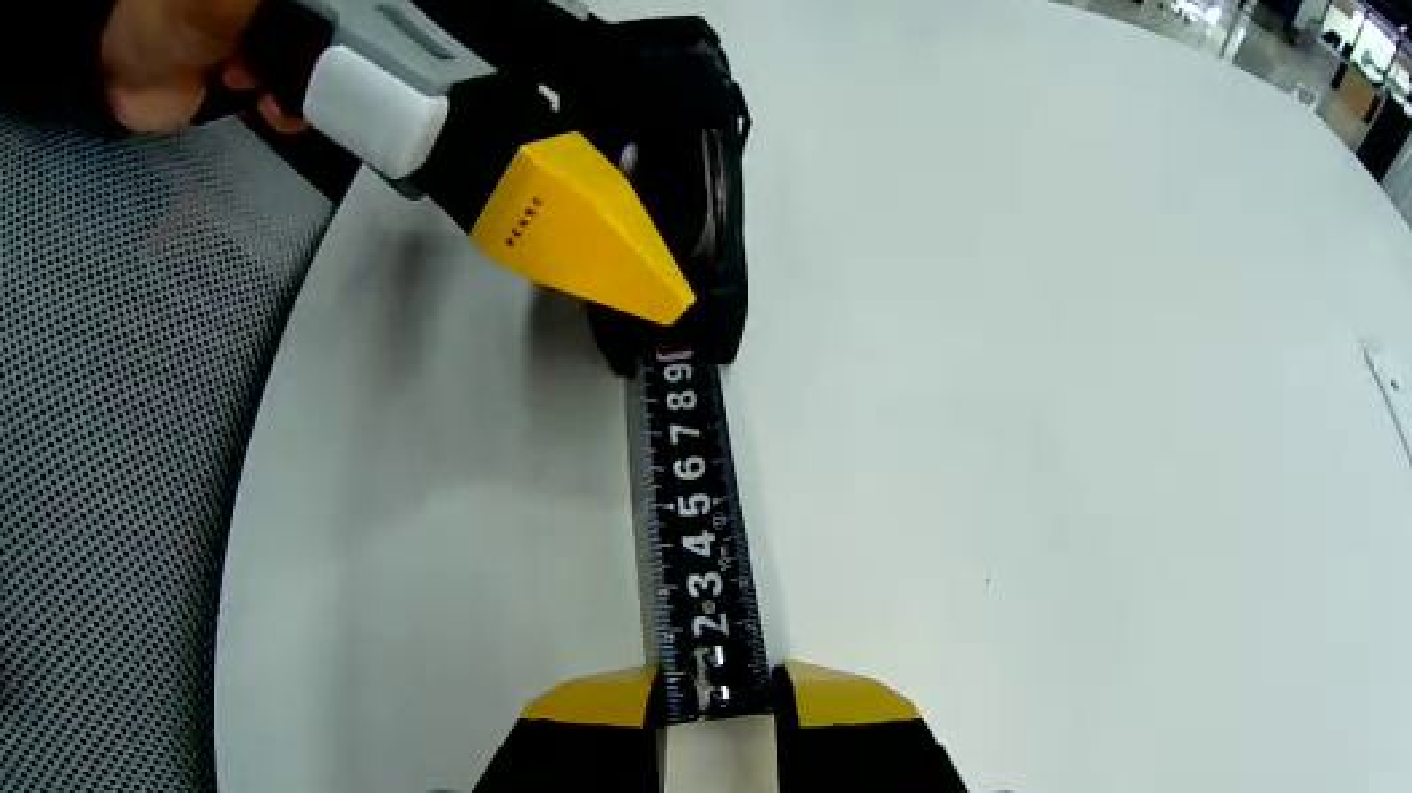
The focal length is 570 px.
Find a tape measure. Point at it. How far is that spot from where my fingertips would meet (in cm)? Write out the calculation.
Where the fingertips would meet: at (723, 659), depth ≈ 12.5 cm
Tape measure: at (692, 539), depth ≈ 12.2 cm
Forward = object depth − fingertip depth = 12.2 − 12.5 = -0.3 cm
Right of the fingertips ≈ -0.7 cm
Down from the fingertips ≈ -3.1 cm
Total distance = √(forward² + right² + down²) = √((-0.3)² + (-0.7)² + (-3.1)²) = 3.2 cm
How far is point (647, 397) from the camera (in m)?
0.147
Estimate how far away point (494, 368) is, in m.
0.174
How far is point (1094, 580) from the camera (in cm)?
13.0
